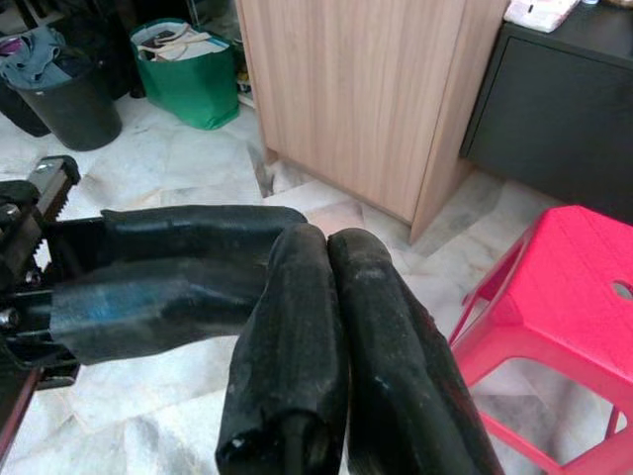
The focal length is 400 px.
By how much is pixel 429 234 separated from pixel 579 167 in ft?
1.369

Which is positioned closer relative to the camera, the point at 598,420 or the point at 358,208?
the point at 598,420

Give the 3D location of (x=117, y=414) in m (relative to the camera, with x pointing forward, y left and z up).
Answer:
(0.903, 0.451, -0.421)

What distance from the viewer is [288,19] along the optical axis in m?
0.901

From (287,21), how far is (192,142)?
0.711 meters

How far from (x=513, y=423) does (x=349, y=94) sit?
2.699ft

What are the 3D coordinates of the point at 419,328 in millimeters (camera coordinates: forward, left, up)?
(62, -16, -15)

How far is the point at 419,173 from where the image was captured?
95.6cm

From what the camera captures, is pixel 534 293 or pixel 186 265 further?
pixel 534 293

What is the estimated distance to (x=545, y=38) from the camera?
75.6 centimetres

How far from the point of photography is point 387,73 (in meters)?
0.828

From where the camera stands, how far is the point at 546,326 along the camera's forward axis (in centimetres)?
53.7

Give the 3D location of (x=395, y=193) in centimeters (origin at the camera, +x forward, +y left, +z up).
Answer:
(106.0, -21.2, 9.6)

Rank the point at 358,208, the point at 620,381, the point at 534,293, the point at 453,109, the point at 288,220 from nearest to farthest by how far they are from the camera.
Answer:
the point at 288,220 < the point at 620,381 < the point at 534,293 < the point at 453,109 < the point at 358,208

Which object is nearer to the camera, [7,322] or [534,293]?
[7,322]

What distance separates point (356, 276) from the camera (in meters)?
0.070

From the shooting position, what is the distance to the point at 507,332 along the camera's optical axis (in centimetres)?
56.3

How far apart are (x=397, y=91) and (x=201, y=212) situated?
2.575 feet

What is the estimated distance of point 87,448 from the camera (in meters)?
0.863

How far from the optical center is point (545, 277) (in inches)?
22.95

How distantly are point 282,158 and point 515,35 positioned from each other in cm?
80.9

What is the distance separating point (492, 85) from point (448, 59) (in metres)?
0.209

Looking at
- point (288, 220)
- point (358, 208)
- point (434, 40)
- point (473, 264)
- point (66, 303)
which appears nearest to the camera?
point (66, 303)
